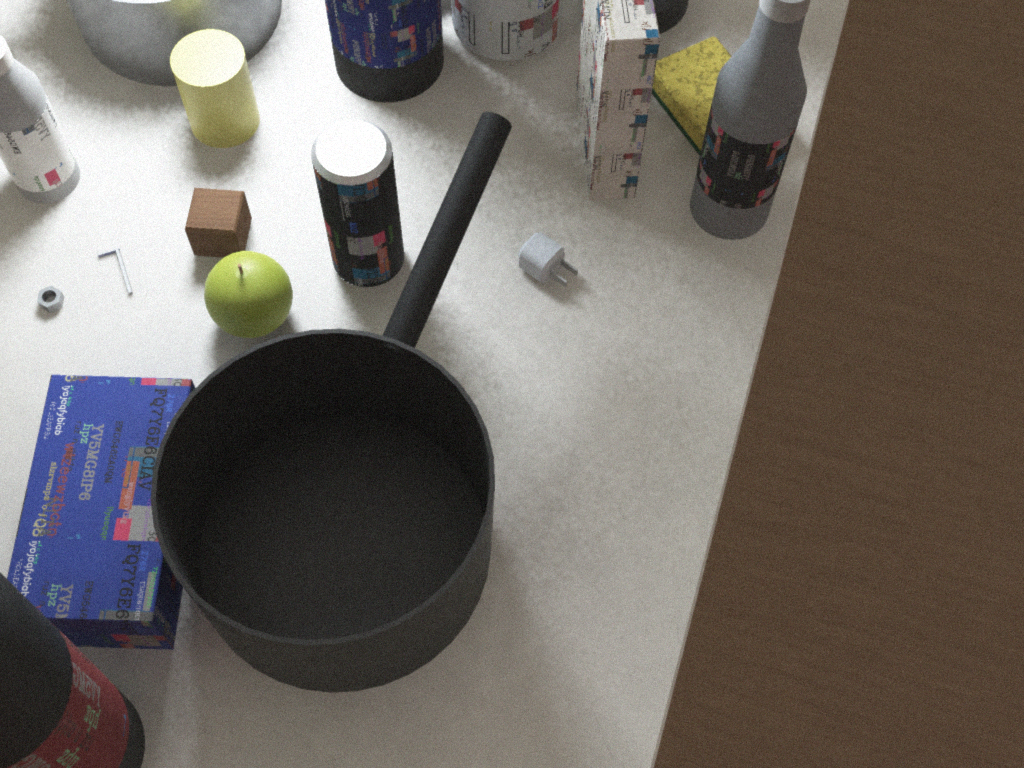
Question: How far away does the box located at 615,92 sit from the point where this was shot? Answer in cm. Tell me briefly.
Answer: It's 88.7 centimeters away.

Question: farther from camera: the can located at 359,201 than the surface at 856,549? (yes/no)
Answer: no

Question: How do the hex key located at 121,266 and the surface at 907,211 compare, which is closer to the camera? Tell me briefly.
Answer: The hex key located at 121,266 is nearer the lens.

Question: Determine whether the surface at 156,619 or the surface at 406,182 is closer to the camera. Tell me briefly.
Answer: The nearer one is the surface at 156,619.

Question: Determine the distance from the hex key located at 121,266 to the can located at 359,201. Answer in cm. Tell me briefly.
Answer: Somewhere around 21.5 centimeters.

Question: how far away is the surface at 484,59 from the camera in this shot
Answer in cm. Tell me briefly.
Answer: It's about 106.1 centimeters away.

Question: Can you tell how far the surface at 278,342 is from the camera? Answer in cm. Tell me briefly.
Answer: Roughly 80.8 centimeters.

